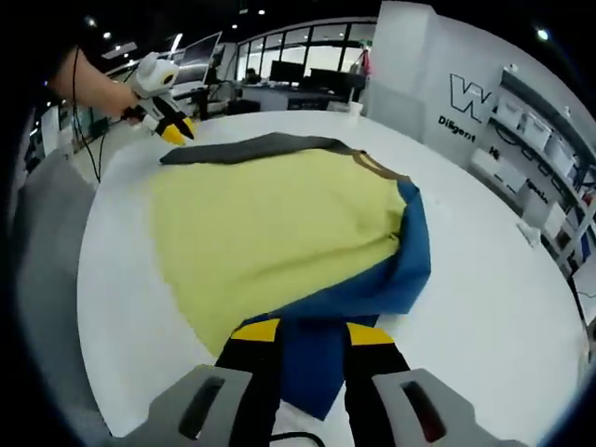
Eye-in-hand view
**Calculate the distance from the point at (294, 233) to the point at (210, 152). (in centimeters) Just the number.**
27.5

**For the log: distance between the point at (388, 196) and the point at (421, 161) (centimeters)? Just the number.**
37.7

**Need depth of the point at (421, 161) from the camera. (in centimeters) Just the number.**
53.8

